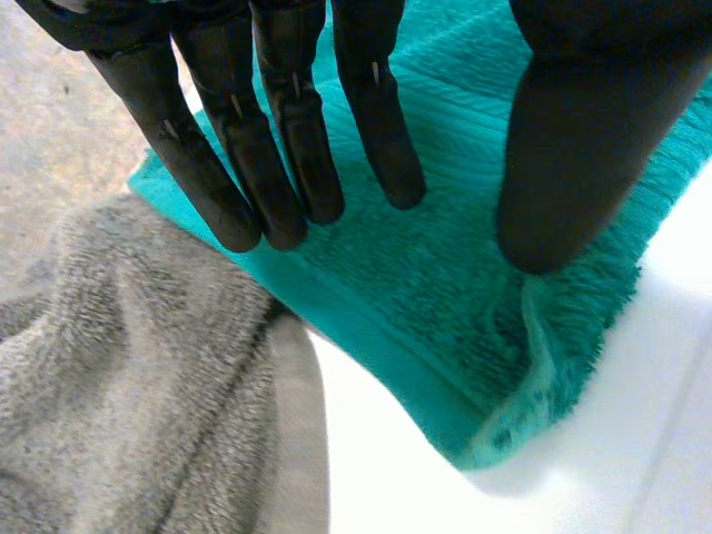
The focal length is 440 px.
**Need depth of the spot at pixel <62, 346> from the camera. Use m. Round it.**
Approximately 0.15 m.

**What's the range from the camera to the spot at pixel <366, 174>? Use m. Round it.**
0.16 m, roughly.

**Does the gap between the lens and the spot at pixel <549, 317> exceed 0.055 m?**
Yep

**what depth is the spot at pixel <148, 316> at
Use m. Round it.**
I'd say 0.15 m.

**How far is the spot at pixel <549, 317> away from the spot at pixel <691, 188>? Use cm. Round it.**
5 cm

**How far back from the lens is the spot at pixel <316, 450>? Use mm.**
144 mm or so.

